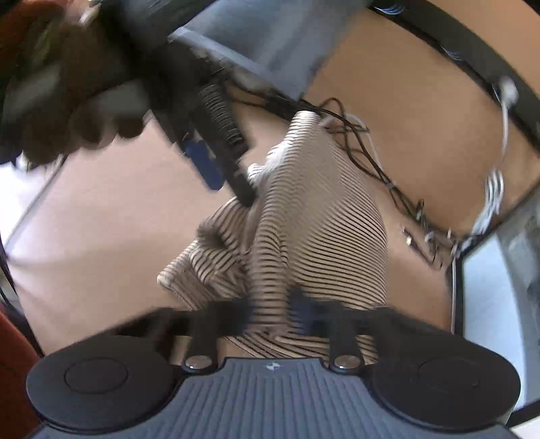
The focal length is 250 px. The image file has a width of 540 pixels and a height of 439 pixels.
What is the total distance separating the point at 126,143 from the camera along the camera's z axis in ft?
0.811

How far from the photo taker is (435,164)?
1.274ft

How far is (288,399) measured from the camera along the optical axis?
0.149 ft

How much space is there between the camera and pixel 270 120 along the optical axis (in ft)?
1.388

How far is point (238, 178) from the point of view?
0.151 meters

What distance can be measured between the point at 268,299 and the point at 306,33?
0.307 metres

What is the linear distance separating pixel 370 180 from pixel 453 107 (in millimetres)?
217

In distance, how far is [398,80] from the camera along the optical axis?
1.173ft

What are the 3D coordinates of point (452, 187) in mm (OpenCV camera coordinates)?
(331, -77, 385)

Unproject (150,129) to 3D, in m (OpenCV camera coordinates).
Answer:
(-0.164, -0.130, 0.281)

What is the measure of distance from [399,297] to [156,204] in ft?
0.905

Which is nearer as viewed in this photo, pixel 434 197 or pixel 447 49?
pixel 447 49

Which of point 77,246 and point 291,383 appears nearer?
point 291,383

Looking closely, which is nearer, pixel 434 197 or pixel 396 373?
pixel 396 373

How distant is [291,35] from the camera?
0.253 metres

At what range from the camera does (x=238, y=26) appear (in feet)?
0.915

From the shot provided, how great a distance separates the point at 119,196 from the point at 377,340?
229 mm

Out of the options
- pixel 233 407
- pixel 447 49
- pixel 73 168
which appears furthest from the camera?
pixel 447 49

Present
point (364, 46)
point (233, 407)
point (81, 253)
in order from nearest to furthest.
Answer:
point (233, 407) → point (81, 253) → point (364, 46)

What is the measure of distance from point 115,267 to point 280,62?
0.299 meters

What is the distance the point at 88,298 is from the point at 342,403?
0.174 m

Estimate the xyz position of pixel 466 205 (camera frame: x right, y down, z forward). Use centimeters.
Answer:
(36.5, -4.4, 38.1)

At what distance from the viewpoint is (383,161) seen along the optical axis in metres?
0.437
